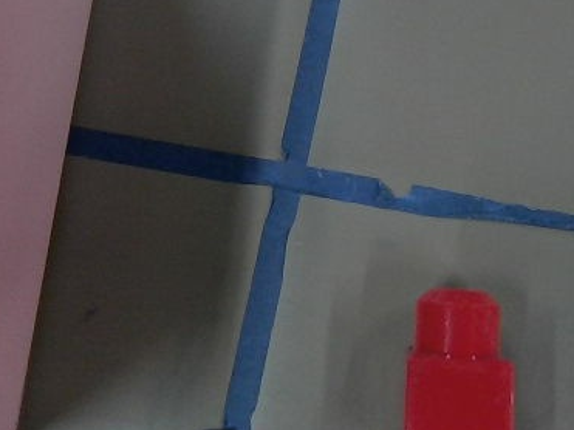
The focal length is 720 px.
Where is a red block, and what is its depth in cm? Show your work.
Pixel: (460, 382)
Endpoints: (408, 391), (513, 393)
Span in the image = √((513 − 408)² + (393 − 391)²) = 105 px
Actual span ≈ 3.0 cm
Depth = focal length × actual span / span in the image = 720 × 3.0 / 105 = 20.6 cm
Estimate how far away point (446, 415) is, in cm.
20.5
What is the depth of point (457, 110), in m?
0.25
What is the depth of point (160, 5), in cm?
25.4
